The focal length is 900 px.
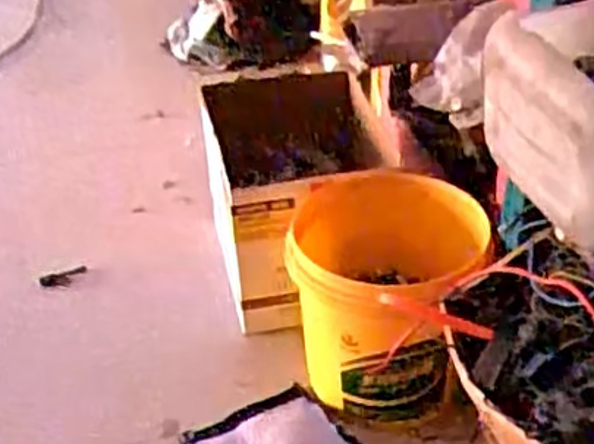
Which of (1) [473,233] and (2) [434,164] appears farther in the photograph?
(2) [434,164]

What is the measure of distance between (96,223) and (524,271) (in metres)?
0.863

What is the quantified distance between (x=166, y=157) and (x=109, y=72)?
0.491 meters

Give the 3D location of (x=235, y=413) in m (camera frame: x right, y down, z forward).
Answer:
(-0.081, 0.256, 1.193)

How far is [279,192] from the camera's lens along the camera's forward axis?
3.964 feet

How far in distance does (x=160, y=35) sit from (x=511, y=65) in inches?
57.37

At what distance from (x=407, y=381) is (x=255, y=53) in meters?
1.032

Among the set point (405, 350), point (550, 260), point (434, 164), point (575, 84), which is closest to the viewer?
point (575, 84)

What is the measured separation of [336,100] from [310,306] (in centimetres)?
49.9

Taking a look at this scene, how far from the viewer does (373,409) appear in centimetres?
117.2

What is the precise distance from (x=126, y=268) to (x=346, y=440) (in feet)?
1.697

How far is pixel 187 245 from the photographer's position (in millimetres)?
1516

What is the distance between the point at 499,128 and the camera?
856mm

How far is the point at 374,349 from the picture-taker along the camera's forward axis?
43.79 inches

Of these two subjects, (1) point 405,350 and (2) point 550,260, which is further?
(1) point 405,350

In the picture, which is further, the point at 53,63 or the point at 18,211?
the point at 53,63

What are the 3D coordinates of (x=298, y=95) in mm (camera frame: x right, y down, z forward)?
(6, -213, 1581)

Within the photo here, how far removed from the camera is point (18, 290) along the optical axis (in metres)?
1.440

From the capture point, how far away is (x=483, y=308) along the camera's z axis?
1004 mm

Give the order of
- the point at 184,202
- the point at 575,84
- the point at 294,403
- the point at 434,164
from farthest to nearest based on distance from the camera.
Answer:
the point at 184,202 > the point at 434,164 > the point at 294,403 > the point at 575,84

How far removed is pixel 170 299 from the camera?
4.691 feet

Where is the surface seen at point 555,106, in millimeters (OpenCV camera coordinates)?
(220, -99, 760)

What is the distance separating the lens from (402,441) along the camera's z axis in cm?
116.1
